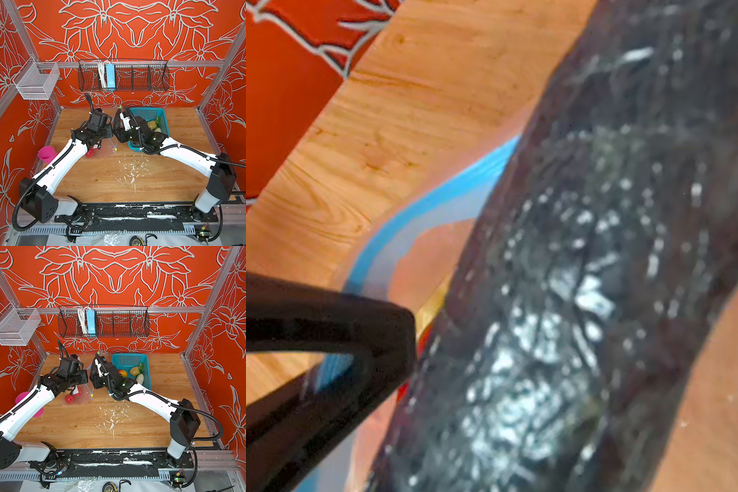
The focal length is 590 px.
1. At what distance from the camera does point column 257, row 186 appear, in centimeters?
63.1
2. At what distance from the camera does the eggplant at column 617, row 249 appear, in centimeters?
6.5
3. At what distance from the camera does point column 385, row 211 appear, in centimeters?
49.4
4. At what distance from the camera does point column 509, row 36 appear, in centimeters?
53.5
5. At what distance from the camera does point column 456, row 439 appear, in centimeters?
7.0
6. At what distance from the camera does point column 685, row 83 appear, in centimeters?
6.4
